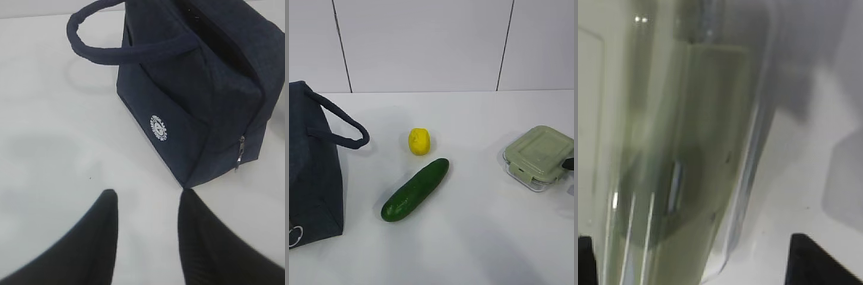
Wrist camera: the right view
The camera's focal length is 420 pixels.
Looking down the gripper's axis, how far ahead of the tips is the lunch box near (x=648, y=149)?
Approx. 1.5 cm.

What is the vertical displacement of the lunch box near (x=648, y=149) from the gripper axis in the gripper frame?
You need 3.0 cm up.

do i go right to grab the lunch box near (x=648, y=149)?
no

